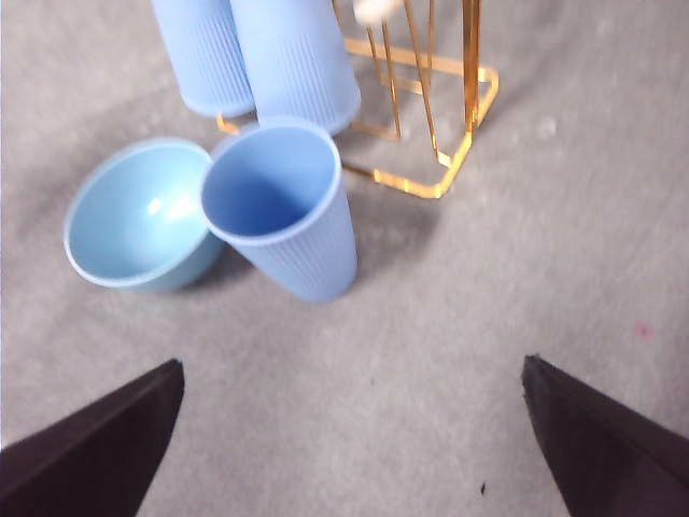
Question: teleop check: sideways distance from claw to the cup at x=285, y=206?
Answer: left 0.047 meters

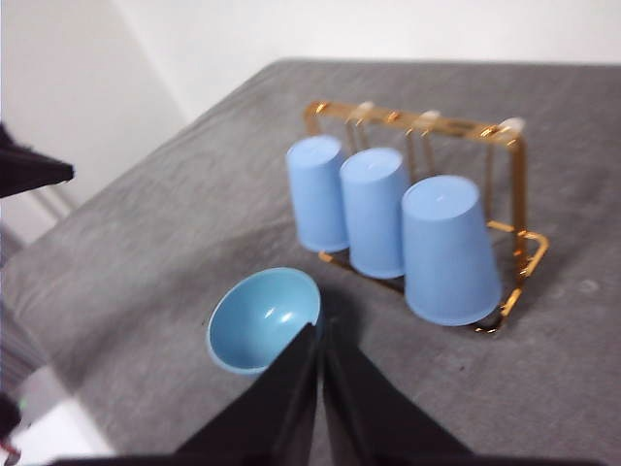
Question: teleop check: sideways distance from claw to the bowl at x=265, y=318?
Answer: left 0.059 meters

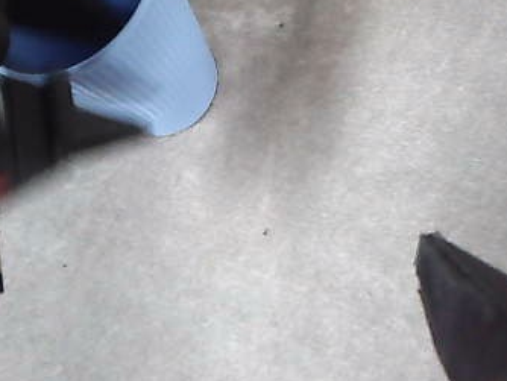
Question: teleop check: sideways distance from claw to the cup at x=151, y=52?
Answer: left 0.011 meters

